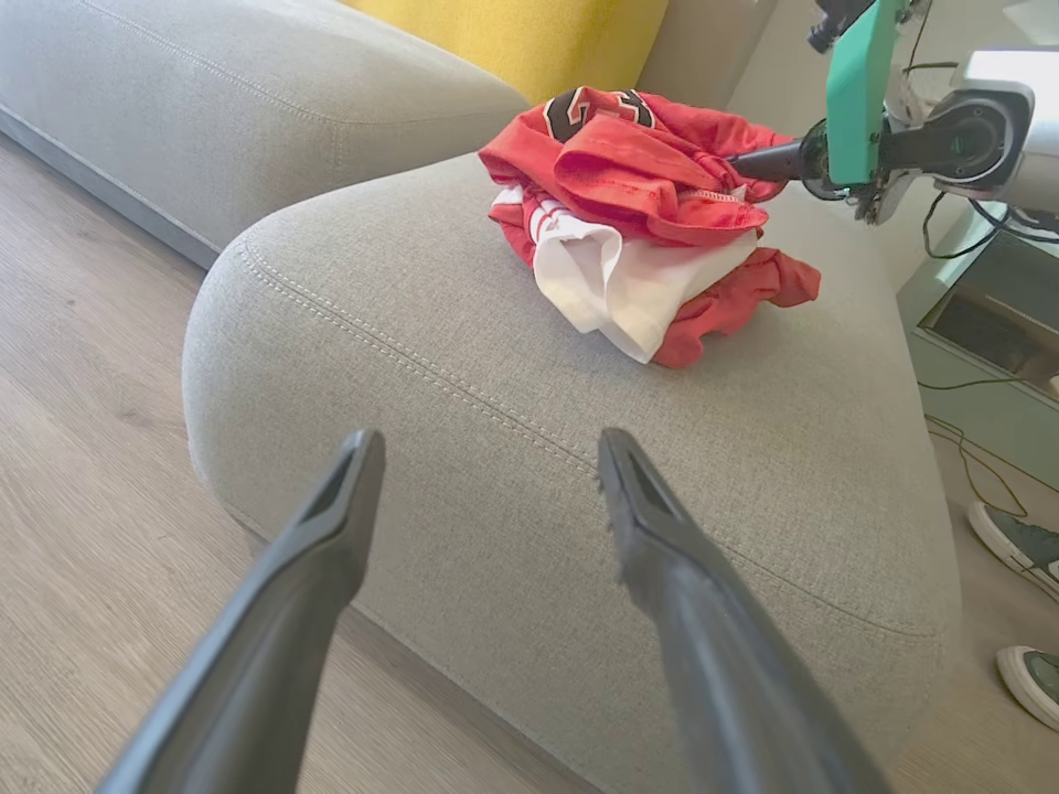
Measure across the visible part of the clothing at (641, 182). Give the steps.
Actual span ~ 17.5 cm
Edges: (592, 89), (720, 332)
Span in the image = sqrt((720 - 592)**2 + (332 - 89)**2) = 275 px
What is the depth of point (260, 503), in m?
0.407
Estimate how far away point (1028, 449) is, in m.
1.173
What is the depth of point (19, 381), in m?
0.608
